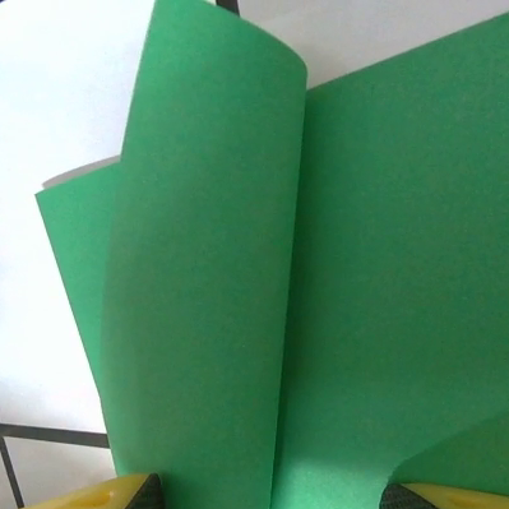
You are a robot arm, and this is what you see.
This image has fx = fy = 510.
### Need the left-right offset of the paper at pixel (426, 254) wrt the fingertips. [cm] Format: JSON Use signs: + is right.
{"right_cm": 2.1}

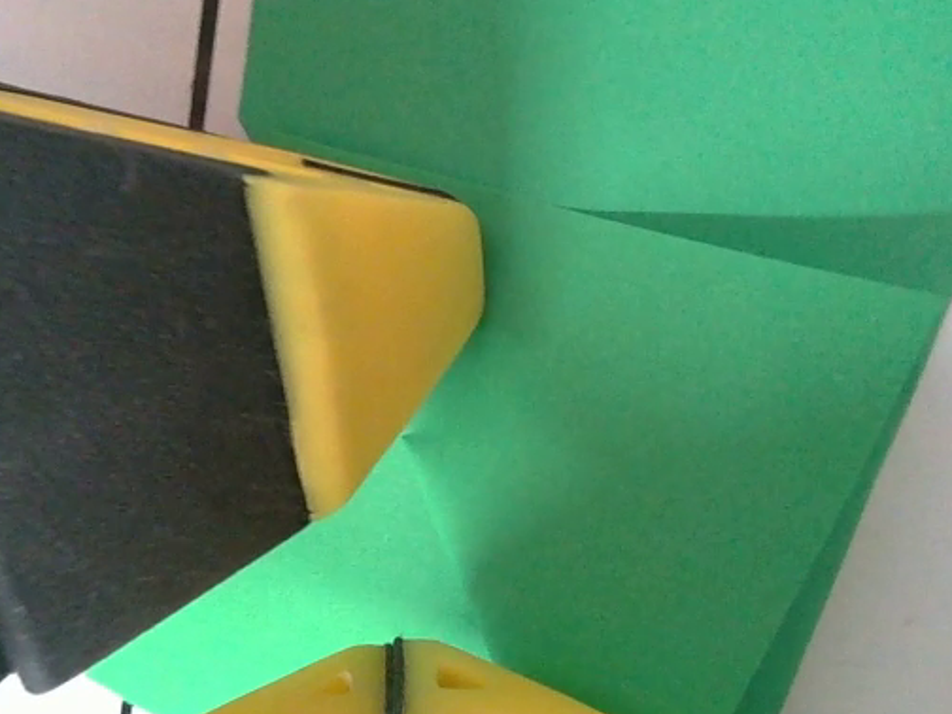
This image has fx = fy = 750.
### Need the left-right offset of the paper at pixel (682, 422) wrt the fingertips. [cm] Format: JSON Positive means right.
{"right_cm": 3.5}

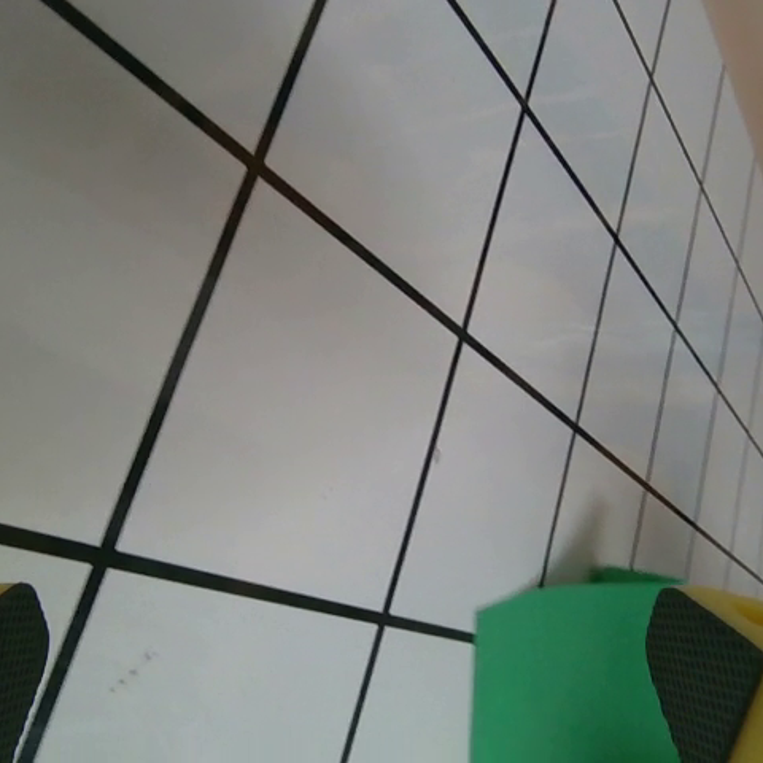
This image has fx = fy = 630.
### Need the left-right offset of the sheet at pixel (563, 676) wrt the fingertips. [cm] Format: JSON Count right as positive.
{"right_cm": 9.2}

